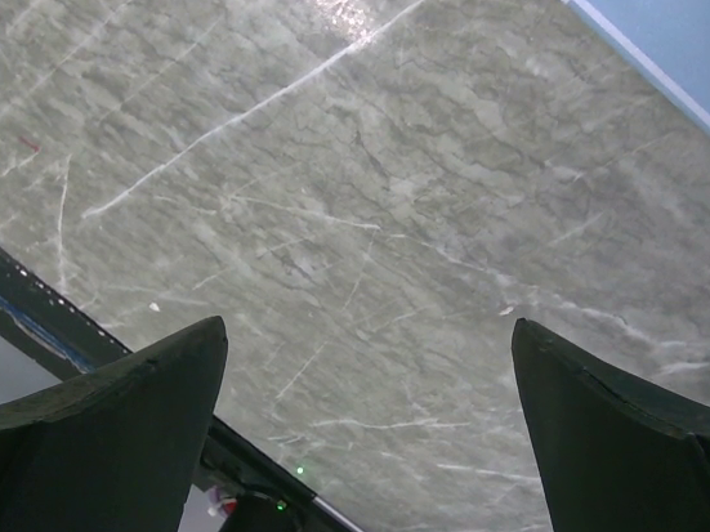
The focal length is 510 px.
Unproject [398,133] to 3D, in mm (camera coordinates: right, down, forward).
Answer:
(21, -63, 242)

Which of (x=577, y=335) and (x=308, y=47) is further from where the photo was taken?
(x=577, y=335)

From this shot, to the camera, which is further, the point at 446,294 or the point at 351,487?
the point at 351,487

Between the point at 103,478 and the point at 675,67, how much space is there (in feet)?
0.710

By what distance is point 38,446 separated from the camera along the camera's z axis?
0.073 m

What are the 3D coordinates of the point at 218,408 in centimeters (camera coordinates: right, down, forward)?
(-11.6, 12.2, 43.8)

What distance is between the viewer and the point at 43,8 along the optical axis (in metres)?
0.283

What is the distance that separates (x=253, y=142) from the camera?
27.7cm

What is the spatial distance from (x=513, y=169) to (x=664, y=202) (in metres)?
0.066

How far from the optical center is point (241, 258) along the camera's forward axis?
32.9cm

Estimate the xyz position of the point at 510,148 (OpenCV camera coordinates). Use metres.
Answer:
(0.070, -0.053, 0.225)

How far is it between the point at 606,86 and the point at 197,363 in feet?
0.600

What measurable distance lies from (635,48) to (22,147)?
0.371m

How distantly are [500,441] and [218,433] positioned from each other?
256 millimetres

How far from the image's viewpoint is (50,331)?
475 millimetres

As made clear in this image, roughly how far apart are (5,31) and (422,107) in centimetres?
25.1

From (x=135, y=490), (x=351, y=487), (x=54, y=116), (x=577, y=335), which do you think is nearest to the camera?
(x=135, y=490)

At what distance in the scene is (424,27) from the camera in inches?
8.34

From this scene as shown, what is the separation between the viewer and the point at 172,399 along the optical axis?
115 mm

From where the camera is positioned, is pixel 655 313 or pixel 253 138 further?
pixel 253 138

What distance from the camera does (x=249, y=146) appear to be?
279mm

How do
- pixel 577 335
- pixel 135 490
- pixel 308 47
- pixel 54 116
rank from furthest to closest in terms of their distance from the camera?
1. pixel 54 116
2. pixel 577 335
3. pixel 308 47
4. pixel 135 490

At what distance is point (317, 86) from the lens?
0.245 metres
